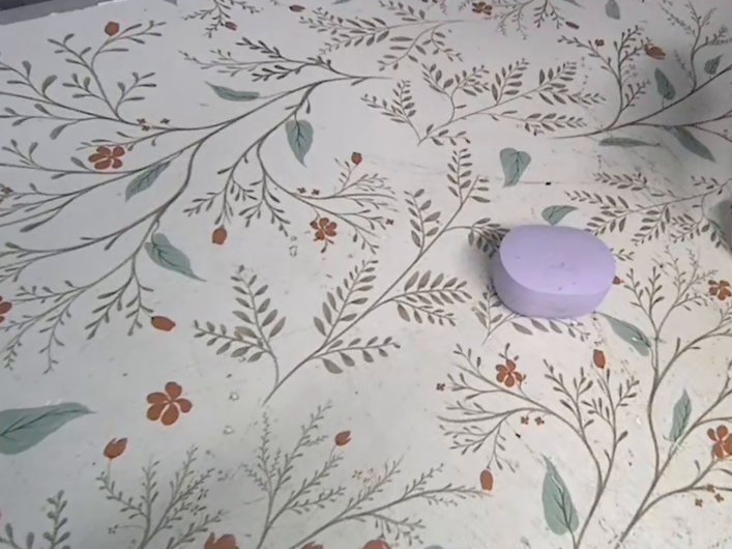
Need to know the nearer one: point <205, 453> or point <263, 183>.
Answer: point <205, 453>
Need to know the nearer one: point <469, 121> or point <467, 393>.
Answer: point <467, 393>
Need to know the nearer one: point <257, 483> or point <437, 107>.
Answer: point <257, 483>
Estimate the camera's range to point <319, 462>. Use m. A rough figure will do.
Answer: 0.29 m
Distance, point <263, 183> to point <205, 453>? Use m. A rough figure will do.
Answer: 0.14 m
